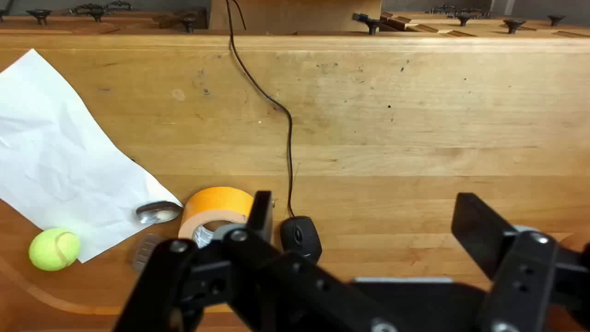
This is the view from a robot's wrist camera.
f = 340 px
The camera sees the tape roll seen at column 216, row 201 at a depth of 46.3 centimeters.
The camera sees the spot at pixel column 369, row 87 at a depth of 44.4 centimeters.
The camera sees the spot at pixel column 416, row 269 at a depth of 60.5 centimeters.
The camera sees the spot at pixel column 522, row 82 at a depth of 44.6 centimeters.
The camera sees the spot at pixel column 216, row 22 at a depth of 72.4 centimeters.
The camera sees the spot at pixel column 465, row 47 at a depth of 42.4 centimeters.
